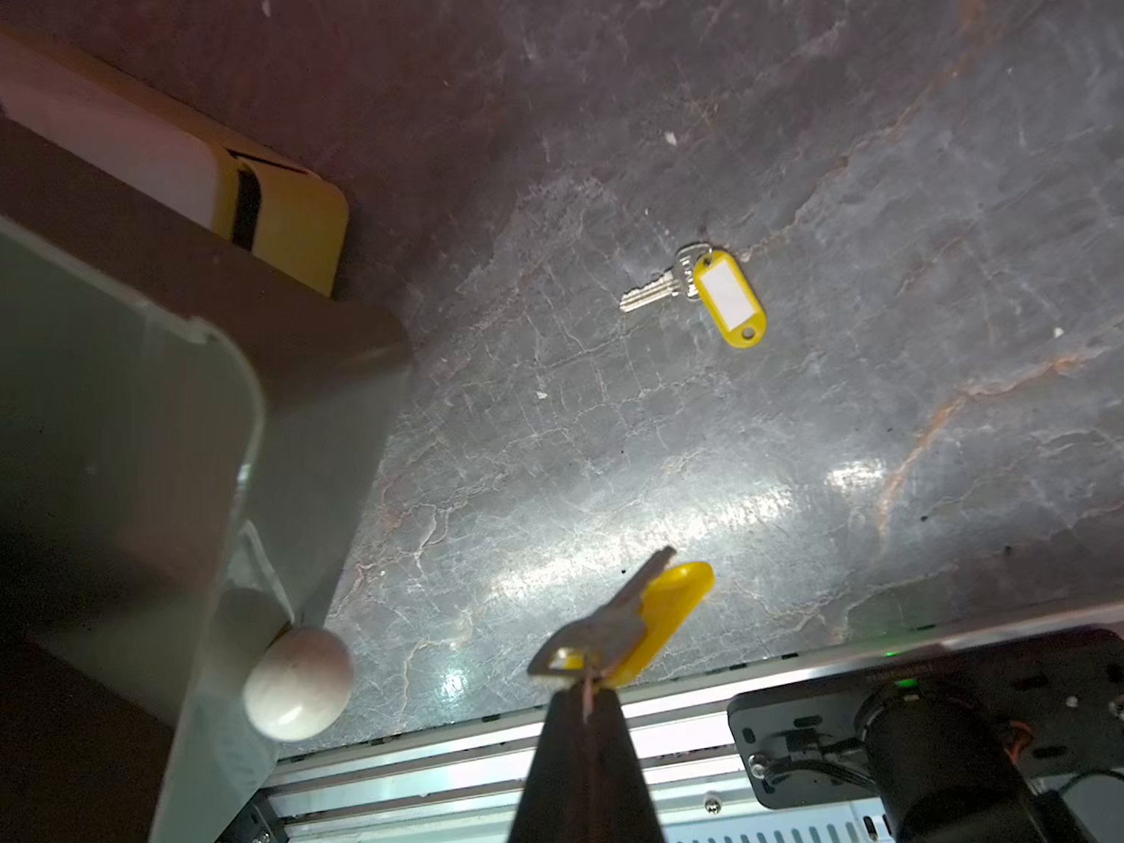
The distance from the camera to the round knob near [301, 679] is 14.0 centimetres.
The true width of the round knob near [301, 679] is 2.6 centimetres.
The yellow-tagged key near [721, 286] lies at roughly 25.2 centimetres from the camera.
